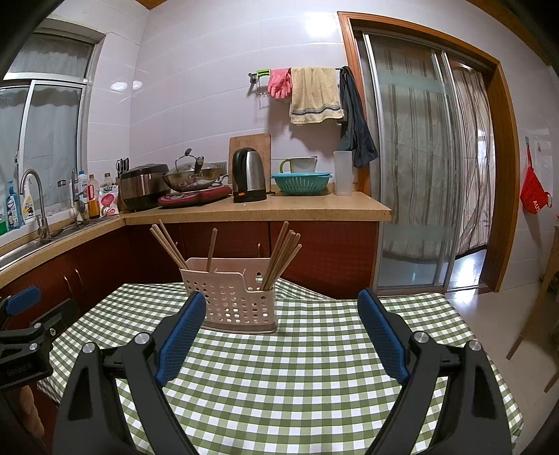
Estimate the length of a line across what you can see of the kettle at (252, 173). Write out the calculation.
Real size: about 13.3 cm
Edge pixels: (232, 175), (264, 173)
Apparent size = sqrt((264 - 232)^2 + (175 - 173)^2) = 32 px
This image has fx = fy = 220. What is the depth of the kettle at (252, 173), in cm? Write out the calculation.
Distance from the camera = focal length * real size / apparent size = 220 * 13.3 / 32 = 91.4 cm
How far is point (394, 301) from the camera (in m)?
0.470
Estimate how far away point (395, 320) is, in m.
0.083
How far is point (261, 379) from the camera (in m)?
0.294
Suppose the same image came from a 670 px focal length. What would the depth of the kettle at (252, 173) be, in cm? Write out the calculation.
Distance from the camera = focal length * real size / apparent size = 670 * 13.3 / 32 = 278.5 cm
